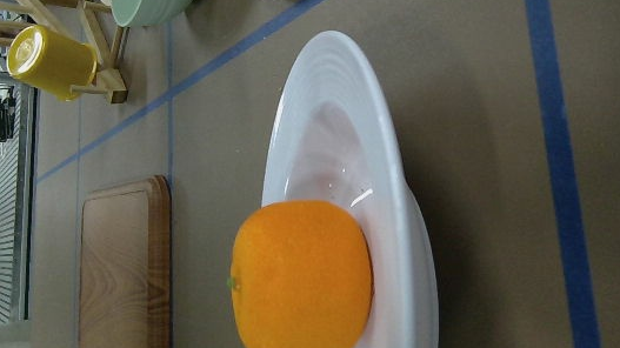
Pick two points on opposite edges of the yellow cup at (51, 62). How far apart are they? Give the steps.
Actual size ≈ 6.7 cm
Opposite edges: (41, 89), (63, 36)
Size in pixels = √((63 - 41)² + (89 - 36)²) = 57 px
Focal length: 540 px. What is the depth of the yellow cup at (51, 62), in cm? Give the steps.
Distance = focal length × actual size / size in pixels = 540 × 6.7 / 57 = 63.5 cm
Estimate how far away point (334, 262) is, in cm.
21.2
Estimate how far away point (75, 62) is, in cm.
63.9
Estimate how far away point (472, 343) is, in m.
0.219
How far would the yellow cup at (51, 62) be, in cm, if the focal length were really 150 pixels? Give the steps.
Distance = focal length × actual size / size in pixels = 150 × 6.7 / 57 = 17.6 cm
